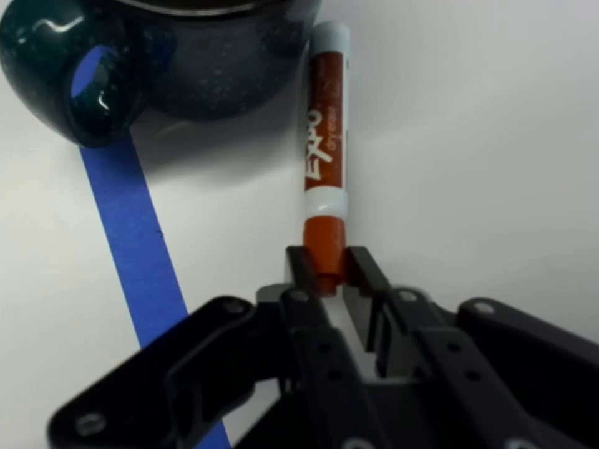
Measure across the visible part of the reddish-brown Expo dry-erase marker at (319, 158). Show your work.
Actual span ≈ 1.6 cm
Endpoints: (305, 158), (345, 159)
Span in the image = sqrt((345 - 305)^2 + (159 - 158)^2) = 40 px
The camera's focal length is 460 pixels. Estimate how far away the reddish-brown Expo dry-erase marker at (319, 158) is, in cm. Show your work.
Depth = focal length * actual span / span in the image = 460 * 1.6 / 40 = 18.4 cm
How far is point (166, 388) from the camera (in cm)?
9.1
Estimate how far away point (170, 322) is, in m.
0.198
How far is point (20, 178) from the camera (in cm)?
20.2
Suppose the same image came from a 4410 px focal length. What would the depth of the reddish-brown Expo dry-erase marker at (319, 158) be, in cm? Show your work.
Depth = focal length * actual span / span in the image = 4410 * 1.6 / 40 = 176.4 cm
